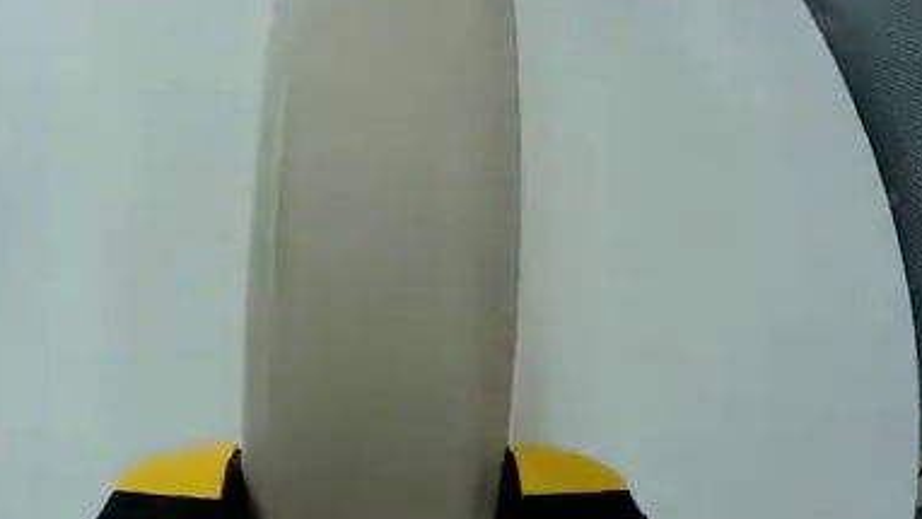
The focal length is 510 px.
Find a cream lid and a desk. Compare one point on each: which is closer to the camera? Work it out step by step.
Cream lid: pixel (382, 259), depth ≈ 9.7 cm
Desk: pixel (71, 259), depth ≈ 19.6 cm
Comparison: 9.7 < 19.6
Answer: cream lid
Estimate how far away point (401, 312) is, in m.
0.096
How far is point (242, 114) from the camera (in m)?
0.214
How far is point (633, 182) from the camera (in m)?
0.199
